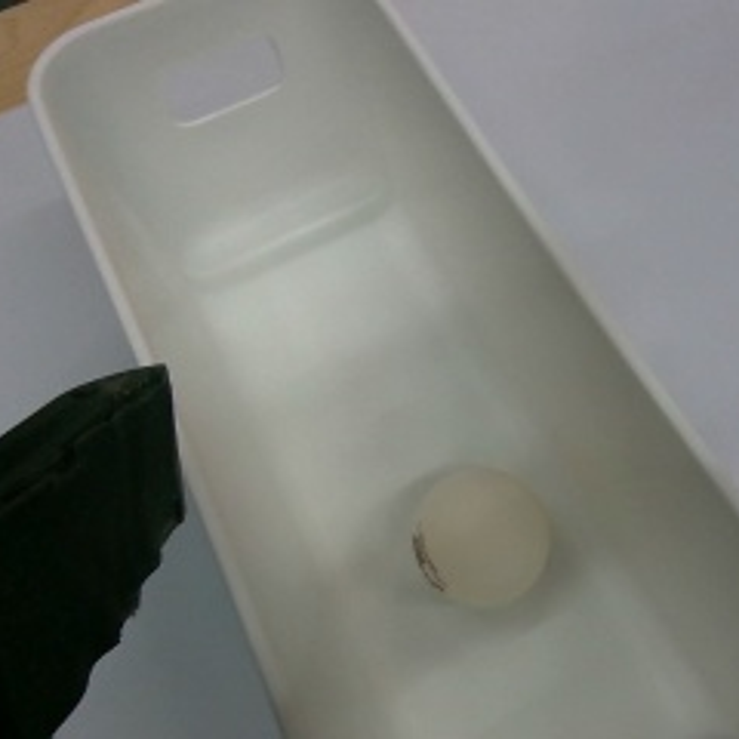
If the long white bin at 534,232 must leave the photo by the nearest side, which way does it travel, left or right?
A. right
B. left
A. right
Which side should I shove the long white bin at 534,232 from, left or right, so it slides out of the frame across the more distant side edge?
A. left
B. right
B. right
